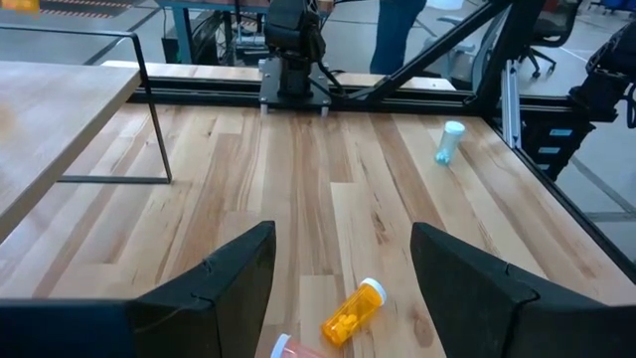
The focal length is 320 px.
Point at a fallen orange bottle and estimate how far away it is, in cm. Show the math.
Location: (350, 310)
Edges: (343, 302), (366, 324)
Span in the image = sqrt((366 - 343)**2 + (324 - 302)**2) = 32 px
True span ~ 2.8 cm
Distance from the camera = focal length * true span / span in the image = 320 * 2.8 / 32 = 28.0 cm
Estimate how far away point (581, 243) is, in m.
0.388
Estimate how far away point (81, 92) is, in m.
0.272
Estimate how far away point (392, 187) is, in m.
0.439
